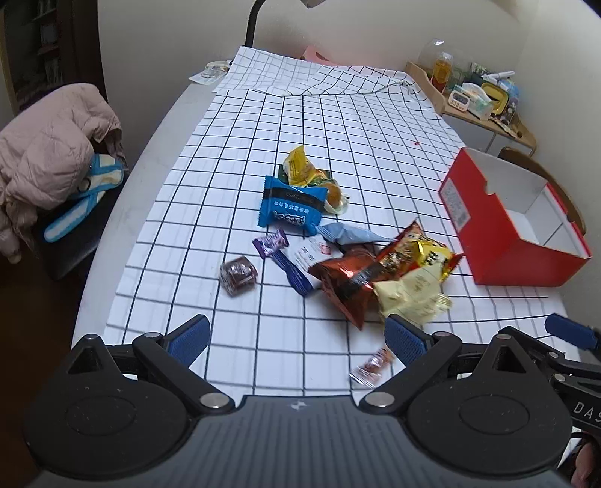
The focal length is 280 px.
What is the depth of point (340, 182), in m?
0.444
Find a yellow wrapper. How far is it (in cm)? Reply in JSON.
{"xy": [414, 297], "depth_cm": 25.3}
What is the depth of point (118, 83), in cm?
83.5
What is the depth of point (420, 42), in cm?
82.4
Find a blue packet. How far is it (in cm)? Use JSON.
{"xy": [295, 205], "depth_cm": 34.4}
